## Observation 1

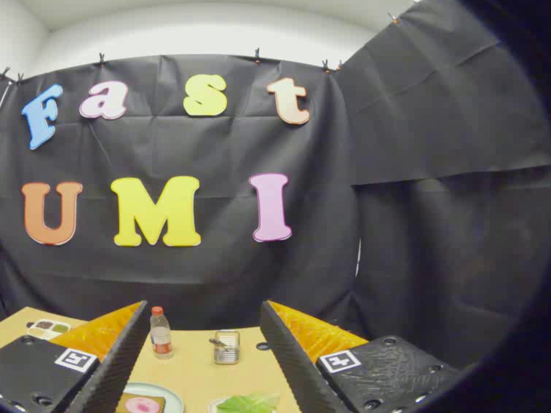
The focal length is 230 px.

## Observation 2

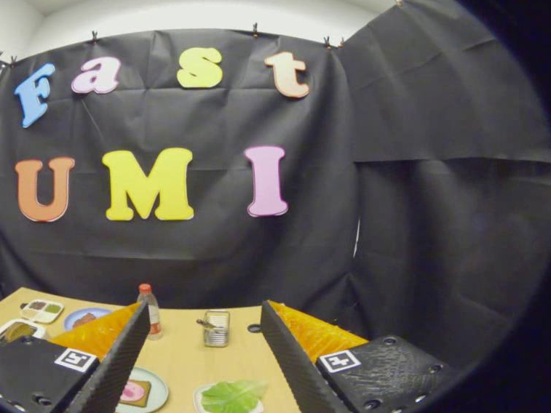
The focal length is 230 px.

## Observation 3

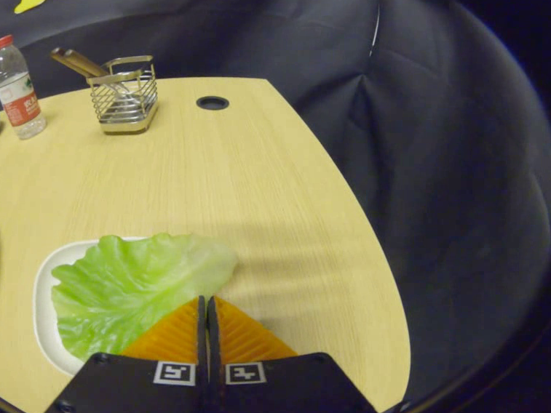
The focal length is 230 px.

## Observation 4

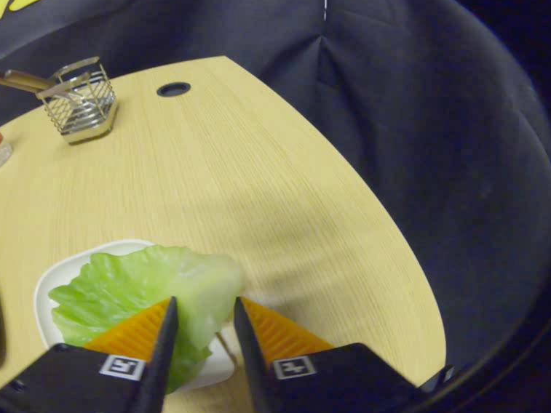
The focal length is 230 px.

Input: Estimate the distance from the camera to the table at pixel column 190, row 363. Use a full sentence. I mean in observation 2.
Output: The camera is separated from the table at pixel column 190, row 363 by 46.5 cm.
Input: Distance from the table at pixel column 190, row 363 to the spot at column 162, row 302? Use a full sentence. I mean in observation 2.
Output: Measured in 3D, the distance from the spot at column 162, row 302 to the table at pixel column 190, row 363 is 44.2 cm.
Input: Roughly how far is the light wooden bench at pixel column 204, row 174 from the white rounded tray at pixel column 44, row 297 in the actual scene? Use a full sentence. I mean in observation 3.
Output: The distance from the light wooden bench at pixel column 204, row 174 to the white rounded tray at pixel column 44, row 297 is 21.5 cm.
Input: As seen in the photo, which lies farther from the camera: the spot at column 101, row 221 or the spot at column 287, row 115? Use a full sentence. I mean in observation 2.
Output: Between the spot at column 287, row 115 and the spot at column 101, row 221, the one that lies farther from the camera is the spot at column 287, row 115.
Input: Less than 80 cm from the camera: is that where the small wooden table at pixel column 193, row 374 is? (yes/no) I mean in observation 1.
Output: Yes
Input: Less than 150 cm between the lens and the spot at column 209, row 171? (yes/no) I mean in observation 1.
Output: Yes
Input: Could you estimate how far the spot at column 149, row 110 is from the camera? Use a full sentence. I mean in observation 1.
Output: Measured from the camera, the spot at column 149, row 110 is 81.4 cm away.
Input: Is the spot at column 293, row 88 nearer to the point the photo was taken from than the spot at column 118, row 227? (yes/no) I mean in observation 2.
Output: No
